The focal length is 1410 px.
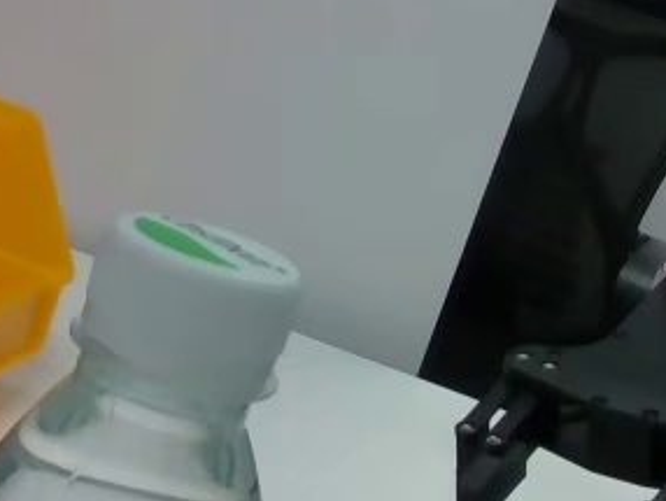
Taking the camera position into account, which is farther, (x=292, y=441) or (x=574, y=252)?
(x=574, y=252)

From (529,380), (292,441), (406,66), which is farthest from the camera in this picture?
(406,66)

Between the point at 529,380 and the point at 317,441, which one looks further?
the point at 317,441

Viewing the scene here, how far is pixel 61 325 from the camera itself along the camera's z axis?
726 millimetres

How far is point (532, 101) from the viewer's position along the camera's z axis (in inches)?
90.26

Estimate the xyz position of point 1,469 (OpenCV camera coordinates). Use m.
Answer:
(-0.052, 0.034, 0.218)

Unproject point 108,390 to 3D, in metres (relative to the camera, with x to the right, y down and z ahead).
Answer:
(-0.034, 0.021, 0.211)

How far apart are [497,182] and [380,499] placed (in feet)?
5.590

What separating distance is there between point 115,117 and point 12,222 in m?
0.290

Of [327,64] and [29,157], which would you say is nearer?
[29,157]

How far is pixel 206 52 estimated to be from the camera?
86.4cm

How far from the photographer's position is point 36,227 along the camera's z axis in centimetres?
59.1

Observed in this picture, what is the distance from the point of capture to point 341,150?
0.872 meters

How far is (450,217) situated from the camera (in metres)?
0.878

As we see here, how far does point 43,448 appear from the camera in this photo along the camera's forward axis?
0.213m

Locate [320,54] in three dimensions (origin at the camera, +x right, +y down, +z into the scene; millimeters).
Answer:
(-8, -118, 861)

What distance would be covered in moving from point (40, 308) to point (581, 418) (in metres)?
0.242

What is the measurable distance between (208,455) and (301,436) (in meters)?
0.468

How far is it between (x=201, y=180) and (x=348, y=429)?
0.773 ft

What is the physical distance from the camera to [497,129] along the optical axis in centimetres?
86.5

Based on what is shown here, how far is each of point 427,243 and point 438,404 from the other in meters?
0.123

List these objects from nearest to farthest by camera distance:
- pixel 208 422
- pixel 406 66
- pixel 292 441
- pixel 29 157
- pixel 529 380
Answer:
pixel 208 422, pixel 529 380, pixel 29 157, pixel 292 441, pixel 406 66

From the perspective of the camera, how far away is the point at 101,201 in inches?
34.86
